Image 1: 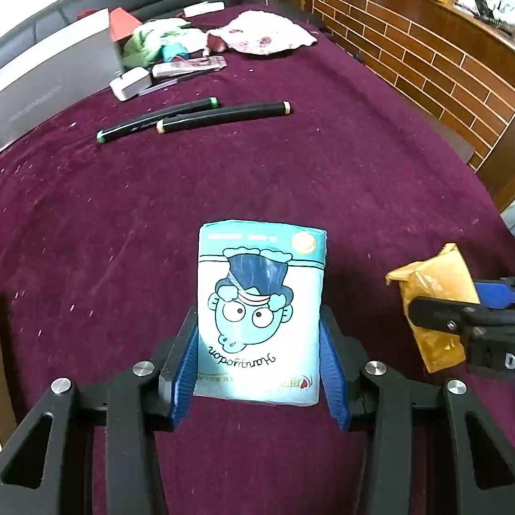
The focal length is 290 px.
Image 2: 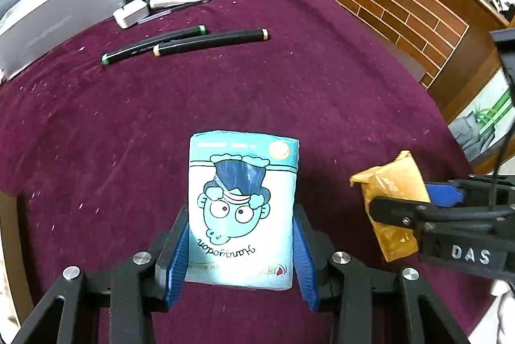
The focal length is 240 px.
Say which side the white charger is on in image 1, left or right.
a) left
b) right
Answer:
a)
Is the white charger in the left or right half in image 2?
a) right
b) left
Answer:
b)
